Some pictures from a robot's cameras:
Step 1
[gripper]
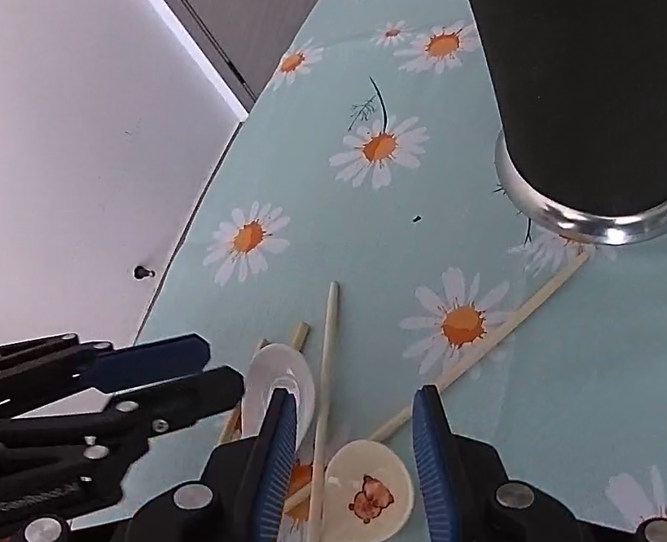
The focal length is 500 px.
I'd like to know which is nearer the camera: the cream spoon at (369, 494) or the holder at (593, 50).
The holder is closer to the camera.
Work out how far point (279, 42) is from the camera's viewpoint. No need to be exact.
Around 1527mm.
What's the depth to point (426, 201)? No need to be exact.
268mm, roughly.
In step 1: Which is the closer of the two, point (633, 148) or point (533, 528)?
Point (533, 528) is nearer the lens.
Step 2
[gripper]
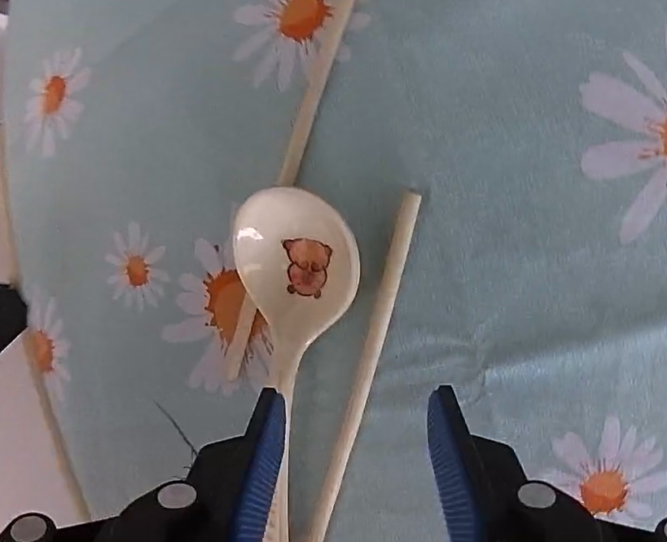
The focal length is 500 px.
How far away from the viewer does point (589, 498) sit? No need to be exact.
The depth is 123mm.
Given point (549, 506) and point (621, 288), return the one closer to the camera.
That would be point (549, 506).
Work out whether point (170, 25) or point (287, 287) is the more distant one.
Point (170, 25) is the farther one.
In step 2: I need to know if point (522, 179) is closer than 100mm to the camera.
no
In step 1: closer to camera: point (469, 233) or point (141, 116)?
Point (469, 233) is closer to the camera.
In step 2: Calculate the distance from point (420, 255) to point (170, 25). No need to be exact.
Estimated: 144mm.
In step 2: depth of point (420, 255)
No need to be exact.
That's 145mm.
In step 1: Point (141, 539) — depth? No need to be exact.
Estimated at 66mm.
